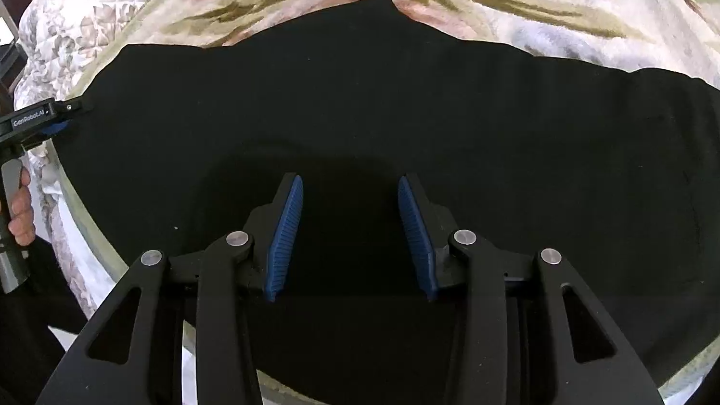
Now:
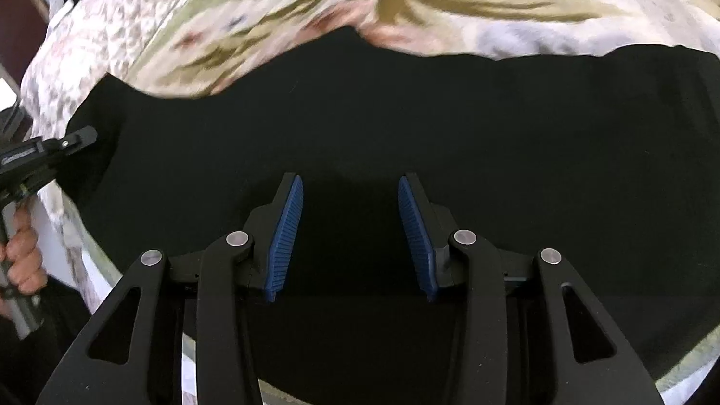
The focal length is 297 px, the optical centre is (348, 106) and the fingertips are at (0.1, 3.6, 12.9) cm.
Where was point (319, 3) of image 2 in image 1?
out of view
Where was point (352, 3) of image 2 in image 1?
out of view
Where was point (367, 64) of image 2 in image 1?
[392, 42]
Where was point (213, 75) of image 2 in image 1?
[226, 28]
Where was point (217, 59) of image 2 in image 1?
[231, 14]
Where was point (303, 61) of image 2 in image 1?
[326, 29]
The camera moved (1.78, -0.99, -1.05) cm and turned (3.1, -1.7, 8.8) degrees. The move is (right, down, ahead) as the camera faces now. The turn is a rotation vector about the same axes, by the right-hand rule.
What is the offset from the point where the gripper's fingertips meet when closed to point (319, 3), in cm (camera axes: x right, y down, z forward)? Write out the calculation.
Same point in image 1: out of view, so can't triangulate
Depth by eye ≈ 28.1 cm
Right of the camera ≈ -2.9 cm
Down from the camera ≈ -10.2 cm
From the fingertips = (right, down, depth) - fingertips = (-2.9, -10.2, 28.1) - (0.1, 3.6, 12.9) = (-3.0, -13.8, 15.2) cm
Between the fingers? no
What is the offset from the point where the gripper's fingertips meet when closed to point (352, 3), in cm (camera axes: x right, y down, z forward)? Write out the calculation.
Same point in image 1: out of view, so can't triangulate
Depth by eye ≈ 25.1 cm
Right of the camera ≈ 0.3 cm
Down from the camera ≈ -9.2 cm
From the fingertips = (right, down, depth) - fingertips = (0.3, -9.2, 25.1) - (0.1, 3.6, 12.9) = (0.2, -12.8, 12.2) cm
Between the fingers? no
